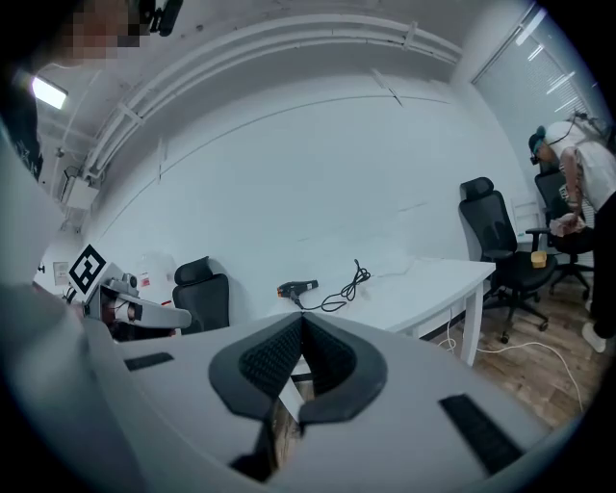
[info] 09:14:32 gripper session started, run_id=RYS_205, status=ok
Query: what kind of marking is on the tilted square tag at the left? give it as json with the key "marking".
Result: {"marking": "black and white blocky fiducial pattern"}
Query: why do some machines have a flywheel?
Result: a flywheel stores spinning energy so the machine runs more smoothly.
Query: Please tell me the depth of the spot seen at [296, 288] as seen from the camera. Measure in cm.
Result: 79.7 cm.
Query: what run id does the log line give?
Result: it's RYS_205
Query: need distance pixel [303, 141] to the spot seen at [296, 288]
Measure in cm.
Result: 103.6 cm.
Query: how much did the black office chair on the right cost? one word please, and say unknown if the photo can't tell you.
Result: unknown
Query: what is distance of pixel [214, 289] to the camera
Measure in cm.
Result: 86.9 cm.
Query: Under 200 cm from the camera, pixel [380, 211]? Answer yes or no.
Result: Yes.
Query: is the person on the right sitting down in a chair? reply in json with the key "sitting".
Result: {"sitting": "no"}
